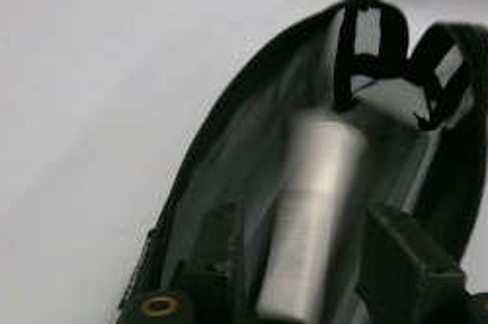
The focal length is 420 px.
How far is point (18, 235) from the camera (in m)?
0.190
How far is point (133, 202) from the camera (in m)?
0.198
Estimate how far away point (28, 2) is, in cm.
25.5
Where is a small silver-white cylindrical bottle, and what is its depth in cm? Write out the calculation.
Pixel: (307, 219)
Opposite edges: (276, 215), (338, 227)
Apparent span = √((338 - 276)² + (227 - 215)²) = 63 px
Actual span ≈ 2.9 cm
Distance = focal length × actual span / apparent span = 420 × 2.9 / 63 = 19.3 cm
